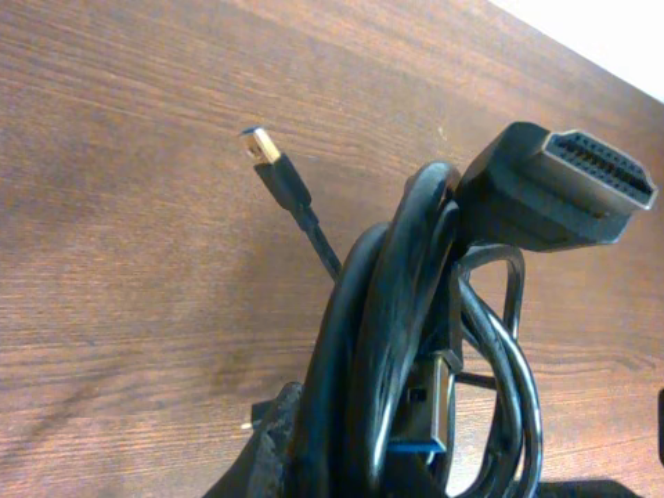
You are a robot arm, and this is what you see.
Measure the surface at column 331, row 201 to the surface at column 228, row 252, straight line. A rough figure will do.
9 centimetres
Taking depth into account, what's the distance between the surface at column 491, row 82 and the surface at column 162, row 296? A rough figure will do.
41 centimetres
the surface at column 555, row 253 further from lens than the surface at column 162, row 296
Answer yes or no.
yes
Is the surface at column 222, row 374 nearer than 60 centimetres to the camera or not? Answer yes or no.
yes
Which is the more faraway one, the surface at column 512, row 108 or the surface at column 228, row 252?
the surface at column 512, row 108
Estimate how far from the lens the surface at column 331, row 201 is. A rough figure will do.
34 centimetres
Is it more than 30 centimetres from the camera to the surface at column 491, row 82? Answer yes or no.
yes
